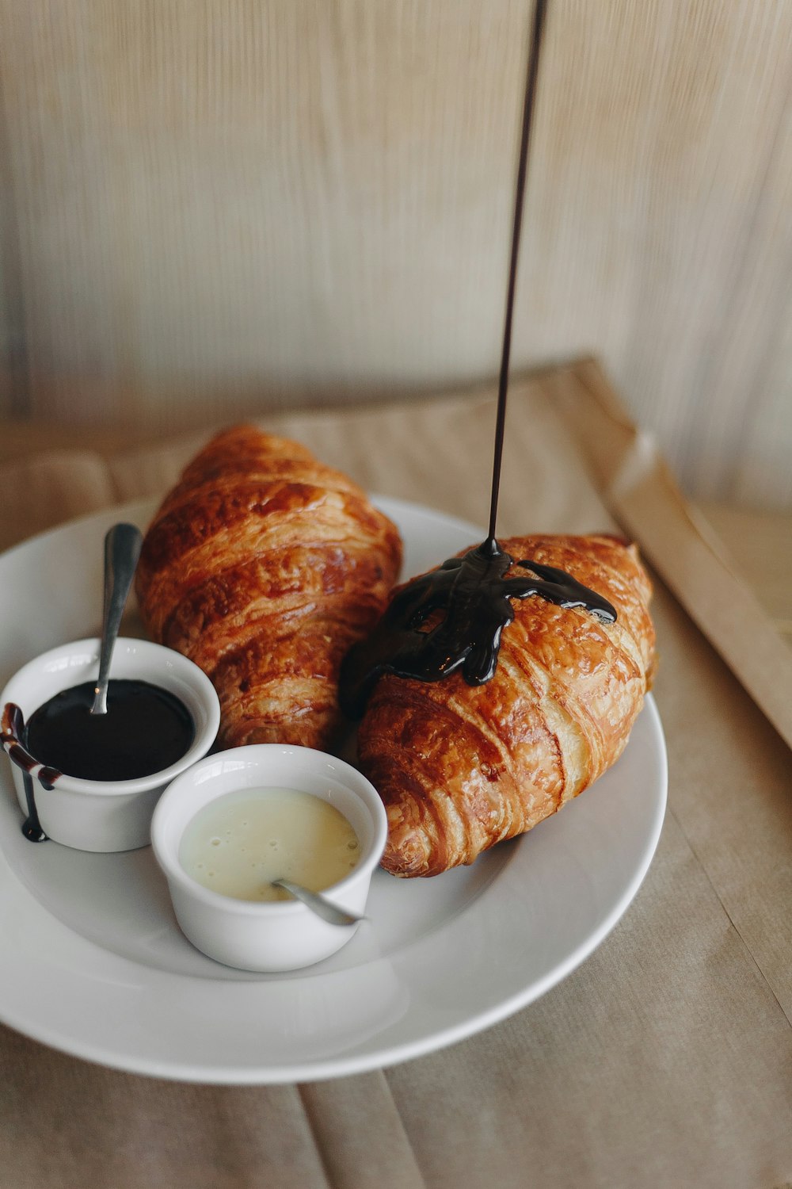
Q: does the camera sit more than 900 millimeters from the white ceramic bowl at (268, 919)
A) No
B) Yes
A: A)
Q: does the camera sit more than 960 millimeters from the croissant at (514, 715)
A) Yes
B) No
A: B)
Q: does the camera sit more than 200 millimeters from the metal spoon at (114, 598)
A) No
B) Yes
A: B)
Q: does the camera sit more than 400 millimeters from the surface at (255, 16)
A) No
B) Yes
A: B)
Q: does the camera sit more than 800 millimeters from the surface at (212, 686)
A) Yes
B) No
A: B)
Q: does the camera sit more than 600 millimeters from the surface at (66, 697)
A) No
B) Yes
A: A)
